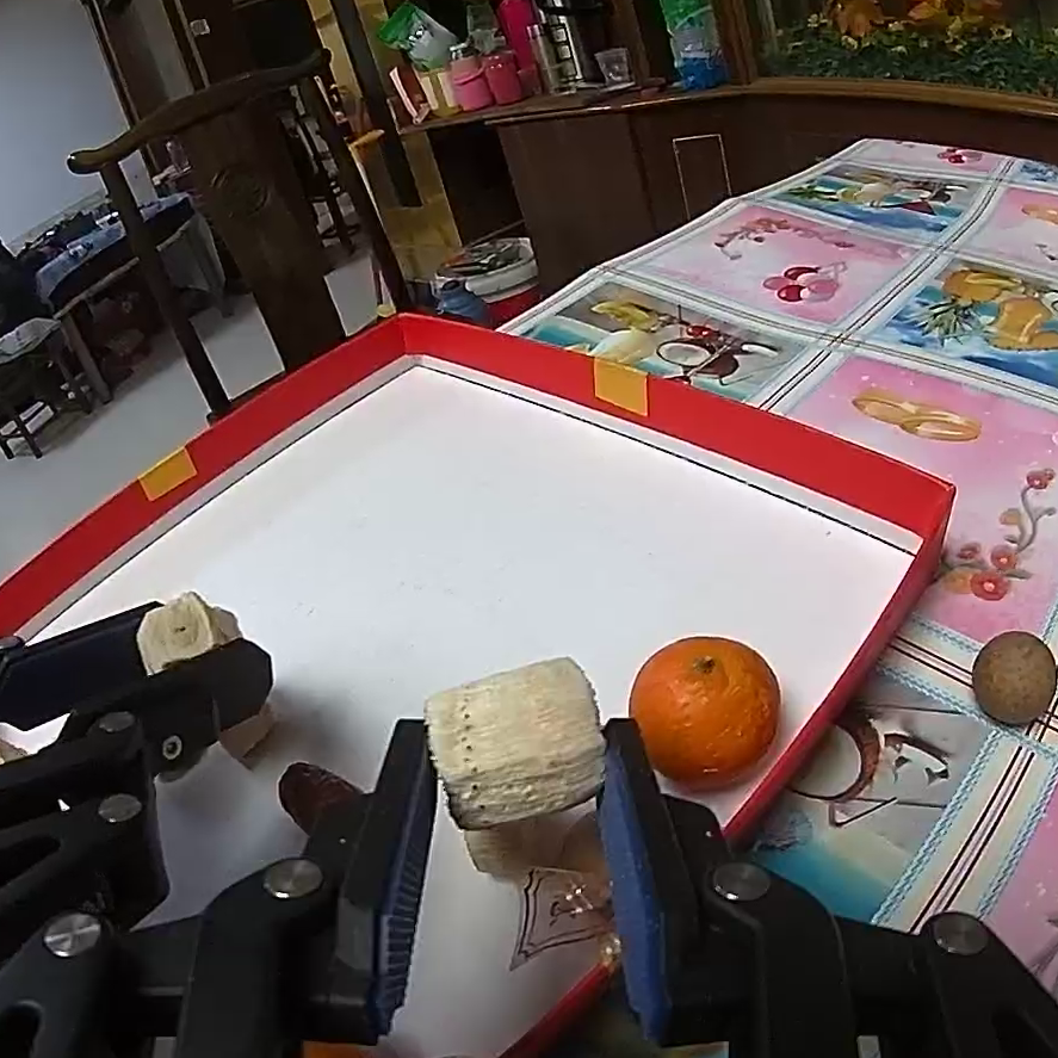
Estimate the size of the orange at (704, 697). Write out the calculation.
True size ≈ 3.1 cm
Edges: (704, 637), (704, 784)
Apparent size = 784 − 637 = 147 px
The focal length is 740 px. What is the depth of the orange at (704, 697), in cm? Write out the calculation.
Distance from the camera = focal length × true size / apparent size = 740 × 3.1 / 147 = 15.6 cm
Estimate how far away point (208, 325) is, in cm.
342.7
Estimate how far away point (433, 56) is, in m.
1.559
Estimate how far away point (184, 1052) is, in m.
0.050
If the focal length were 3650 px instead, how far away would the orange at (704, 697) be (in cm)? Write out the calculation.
Distance from the camera = focal length × true size / apparent size = 3650 × 3.1 / 147 = 77.0 cm
